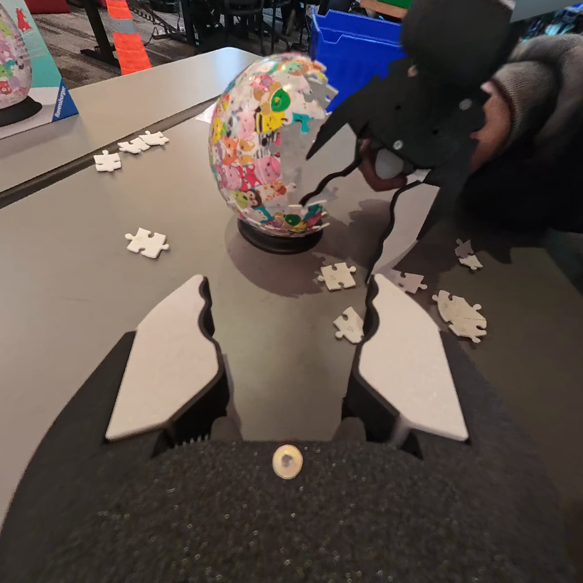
Seen from the camera, the surface at 537,221 lies at a depth of 28.8 cm.
From where the picture was taken, the smooth grey counter near 79,299 is about 18.5 cm away.
Between the puzzle ball near 252,142 and the smooth grey counter near 79,299, the distance is 17.2 cm.
From the lens, the puzzle ball near 252,142 is about 15.1 cm away.
The camera is separated from the teal-and-blue cardboard box near 34,69 by 28.0 cm.
